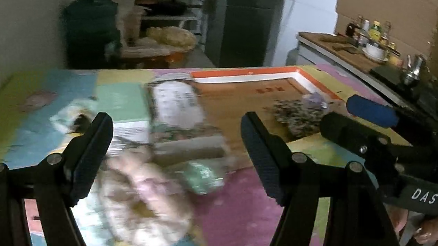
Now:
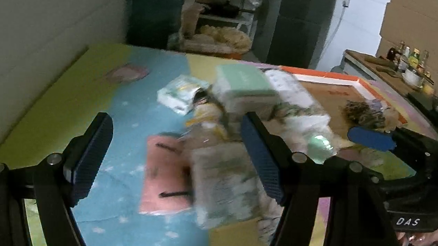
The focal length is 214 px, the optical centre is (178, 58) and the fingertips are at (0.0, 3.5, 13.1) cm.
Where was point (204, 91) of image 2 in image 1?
[84, 117]
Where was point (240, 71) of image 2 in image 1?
[117, 92]
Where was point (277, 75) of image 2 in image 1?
[168, 89]
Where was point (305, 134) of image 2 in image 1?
[179, 162]
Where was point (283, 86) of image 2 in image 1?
[169, 103]
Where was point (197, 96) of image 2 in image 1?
[76, 122]
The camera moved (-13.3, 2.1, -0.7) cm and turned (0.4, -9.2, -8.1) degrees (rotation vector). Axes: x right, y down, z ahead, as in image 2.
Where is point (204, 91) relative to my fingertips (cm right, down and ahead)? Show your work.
Same point in image 1: (84, 117)
Lens distortion: too large to triangulate
Depth ~ 27.9 cm
Right of the camera ~ 3.5 cm
Down from the camera ~ 4.5 cm
From the fingertips = (right, down, depth) - fingertips = (3.5, 4.5, 27.9) - (0.0, 3.5, 13.1) = (3.5, 1.0, 14.8) cm
If I closed now, would that point be between the fingertips? no
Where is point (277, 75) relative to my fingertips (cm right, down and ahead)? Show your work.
Same point in image 1: (168, 89)
Lens distortion: too large to triangulate
Depth ~ 32.2 cm
Right of the camera ~ 16.2 cm
Down from the camera ~ 2.8 cm
From the fingertips = (right, down, depth) - fingertips = (16.2, 2.8, 32.2) - (0.0, 3.5, 13.1) = (16.2, -0.7, 19.1) cm
If I closed now, would that point be between the fingertips? no
